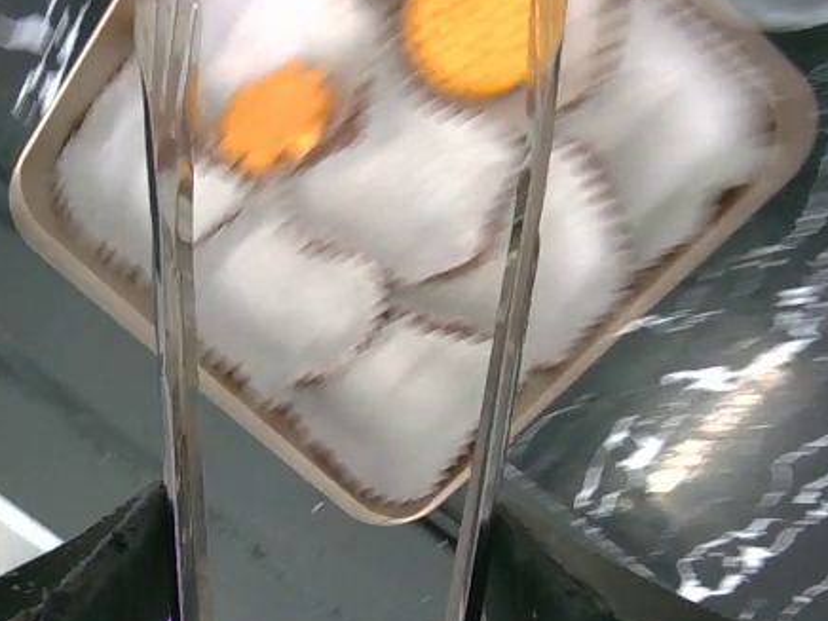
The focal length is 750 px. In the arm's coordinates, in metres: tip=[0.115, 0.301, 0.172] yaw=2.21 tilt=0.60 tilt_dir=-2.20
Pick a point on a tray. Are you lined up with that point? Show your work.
Tray: pixel (42, 223)
Spot straight below the gripper: (404, 358)
Offset right in the picture ≈ -0.123 m
Offset up in the picture ≈ 0.051 m
Picture right, in the arm's axes = (cos(yaw), sin(yaw)) = (cos(2.21), sin(2.21)) = (-0.597, 0.803)
Picture up, in the arm's axes = (-sin(yaw), cos(yaw)) = (-0.803, -0.597)
Move = offset right · picture right + offset up · picture up = -0.123 · (-0.597, 0.803) + 0.051 · (-0.803, -0.597) = (0.032, -0.129) m
New position = tip + move = (0.115, 0.301) + (0.032, -0.129) = (0.147, 0.172) m
Distance to move = √(0.032² + (-0.129)²) = 0.133 m
Lined up (within 0.02 m)? 0.133 ≥ 0.02, so no
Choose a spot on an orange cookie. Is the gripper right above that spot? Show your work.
Orange cookie: pixel (468, 10)
Spot straight below the gripper: (404, 358)
Offset right in the picture ≈ 0.019 m
Offset up in the picture ≈ 0.116 m
Picture right, in the arm's axes = (cos(yaw), sin(yaw)) = (cos(2.21), sin(2.21)) = (-0.597, 0.803)
Picture up, in the arm's axes = (-sin(yaw), cos(yaw)) = (-0.803, -0.597)
Move = offset right · picture right + offset up · picture up = 0.019 · (-0.597, 0.803) + 0.116 · (-0.803, -0.597) = (-0.104, -0.054) m
New position = tip + move = (0.115, 0.301) + (-0.104, -0.054) = (0.011, 0.247) m
Distance to move = √((-0.104)² + (-0.054)²) = 0.117 m
Lined up (within 0.02 m)? 0.117 ≥ 0.02, so no
